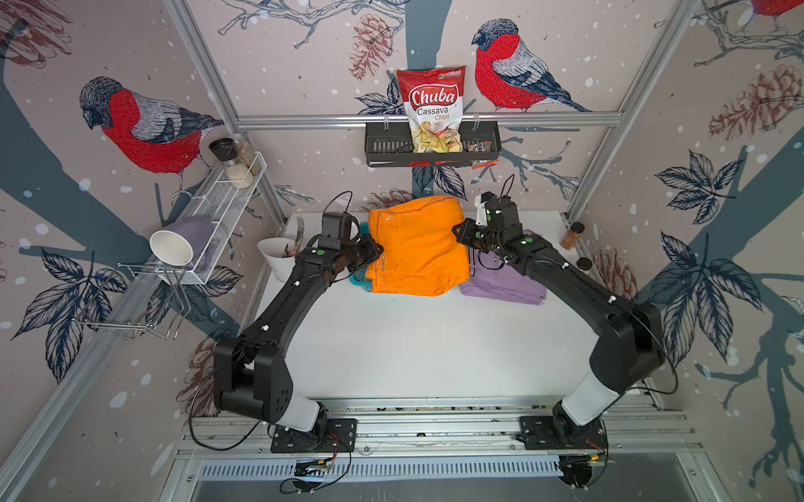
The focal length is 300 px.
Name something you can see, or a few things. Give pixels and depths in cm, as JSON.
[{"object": "metal wire mug holder", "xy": [139, 299], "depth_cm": 59.2}, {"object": "lilac mug on rack", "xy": [182, 242], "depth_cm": 61.7}, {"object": "black lidded jar", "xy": [225, 149], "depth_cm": 79.4}, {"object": "brown spice bottle", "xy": [569, 241], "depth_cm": 109.0}, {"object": "white bottle black cap", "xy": [584, 263], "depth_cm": 96.3}, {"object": "red cassava chips bag", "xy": [432, 97], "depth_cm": 81.5}]
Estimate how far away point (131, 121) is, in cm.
63.7
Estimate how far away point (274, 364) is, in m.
0.422
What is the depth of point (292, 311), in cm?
49.6
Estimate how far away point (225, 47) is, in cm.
79.6
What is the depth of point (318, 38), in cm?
80.5
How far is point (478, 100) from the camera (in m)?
0.946
